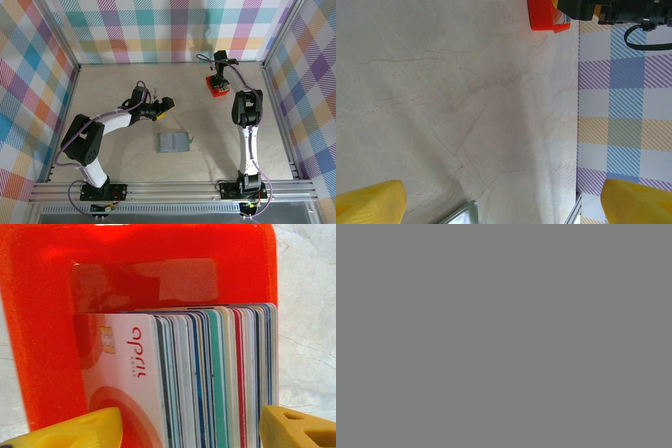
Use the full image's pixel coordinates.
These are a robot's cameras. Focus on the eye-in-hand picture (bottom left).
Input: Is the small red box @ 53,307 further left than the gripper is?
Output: yep
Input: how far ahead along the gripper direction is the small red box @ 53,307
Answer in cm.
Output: Looks like 3 cm.
